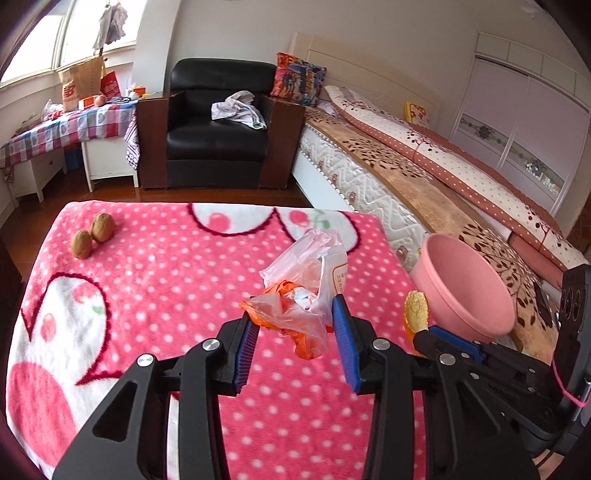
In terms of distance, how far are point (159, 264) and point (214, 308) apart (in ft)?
0.270

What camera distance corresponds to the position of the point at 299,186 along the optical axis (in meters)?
1.326

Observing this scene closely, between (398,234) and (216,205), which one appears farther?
(398,234)

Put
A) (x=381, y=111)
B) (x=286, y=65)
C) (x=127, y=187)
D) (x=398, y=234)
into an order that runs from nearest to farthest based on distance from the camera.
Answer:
1. (x=398, y=234)
2. (x=127, y=187)
3. (x=286, y=65)
4. (x=381, y=111)

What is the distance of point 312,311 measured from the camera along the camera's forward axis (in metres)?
0.108

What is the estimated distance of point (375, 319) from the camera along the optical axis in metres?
0.233

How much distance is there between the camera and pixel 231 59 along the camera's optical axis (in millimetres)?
1192

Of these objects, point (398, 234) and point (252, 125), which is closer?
point (398, 234)

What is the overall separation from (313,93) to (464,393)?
1.783 metres

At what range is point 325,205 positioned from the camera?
3.391 feet

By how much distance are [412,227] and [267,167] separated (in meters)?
0.915

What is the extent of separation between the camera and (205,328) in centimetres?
18.3

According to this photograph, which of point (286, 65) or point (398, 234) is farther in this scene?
point (286, 65)

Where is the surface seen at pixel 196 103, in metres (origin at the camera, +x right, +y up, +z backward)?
(-0.653, 0.914, -1.179)

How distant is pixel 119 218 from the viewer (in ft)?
0.772

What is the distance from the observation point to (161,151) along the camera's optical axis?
0.970 metres

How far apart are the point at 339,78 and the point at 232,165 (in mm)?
1175

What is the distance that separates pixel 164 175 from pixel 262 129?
60.3 centimetres

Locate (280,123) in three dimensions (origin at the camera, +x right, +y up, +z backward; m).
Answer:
(-0.083, 0.641, -1.095)

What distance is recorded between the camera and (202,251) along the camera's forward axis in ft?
0.806

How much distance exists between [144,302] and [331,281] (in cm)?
18.0

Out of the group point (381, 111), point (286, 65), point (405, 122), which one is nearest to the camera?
point (286, 65)

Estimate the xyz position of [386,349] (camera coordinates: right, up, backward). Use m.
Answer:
(0.032, -0.037, -0.070)
